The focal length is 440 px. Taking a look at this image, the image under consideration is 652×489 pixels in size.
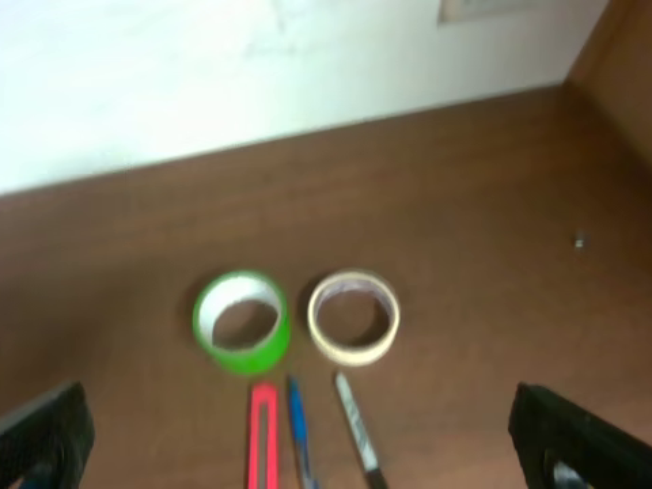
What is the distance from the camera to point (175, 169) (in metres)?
0.581

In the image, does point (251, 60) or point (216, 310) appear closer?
point (216, 310)

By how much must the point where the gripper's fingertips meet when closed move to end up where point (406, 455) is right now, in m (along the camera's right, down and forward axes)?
(0.076, 0.152, 0.298)

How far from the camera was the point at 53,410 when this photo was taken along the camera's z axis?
0.078 metres

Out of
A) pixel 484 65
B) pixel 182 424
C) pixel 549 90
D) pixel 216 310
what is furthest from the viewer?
pixel 549 90

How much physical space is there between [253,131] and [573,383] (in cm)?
46.7

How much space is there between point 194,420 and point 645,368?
431mm

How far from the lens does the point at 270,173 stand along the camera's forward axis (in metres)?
0.574

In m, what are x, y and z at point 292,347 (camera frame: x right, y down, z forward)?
(-0.034, 0.104, 0.448)

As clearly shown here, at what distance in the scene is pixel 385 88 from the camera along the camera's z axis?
1.931ft

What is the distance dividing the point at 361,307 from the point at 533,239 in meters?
0.215

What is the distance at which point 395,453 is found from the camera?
0.394 m

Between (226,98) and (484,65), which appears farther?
(484,65)

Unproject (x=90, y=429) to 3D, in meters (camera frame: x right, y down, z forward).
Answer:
(-0.051, 0.040, 0.093)

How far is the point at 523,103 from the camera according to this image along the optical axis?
2.077 feet

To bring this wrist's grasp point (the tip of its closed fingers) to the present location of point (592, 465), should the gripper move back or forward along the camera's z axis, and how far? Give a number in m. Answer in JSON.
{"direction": "back", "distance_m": 0.023}

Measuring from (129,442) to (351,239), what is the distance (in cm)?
30.7

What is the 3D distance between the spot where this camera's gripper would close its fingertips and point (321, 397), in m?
0.344

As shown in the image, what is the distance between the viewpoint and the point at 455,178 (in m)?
0.561

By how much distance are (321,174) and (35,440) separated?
1.688ft

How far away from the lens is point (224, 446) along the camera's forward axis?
39.7cm

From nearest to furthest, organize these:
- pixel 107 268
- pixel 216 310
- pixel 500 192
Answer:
1. pixel 216 310
2. pixel 107 268
3. pixel 500 192

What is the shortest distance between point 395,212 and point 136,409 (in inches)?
13.89

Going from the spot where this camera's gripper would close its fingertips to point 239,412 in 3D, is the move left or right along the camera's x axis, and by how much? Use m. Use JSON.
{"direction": "left", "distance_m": 0.077}

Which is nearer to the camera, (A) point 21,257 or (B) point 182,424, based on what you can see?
(B) point 182,424

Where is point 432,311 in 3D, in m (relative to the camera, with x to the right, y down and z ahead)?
(0.111, 0.070, 0.466)

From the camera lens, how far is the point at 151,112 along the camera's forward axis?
0.523m
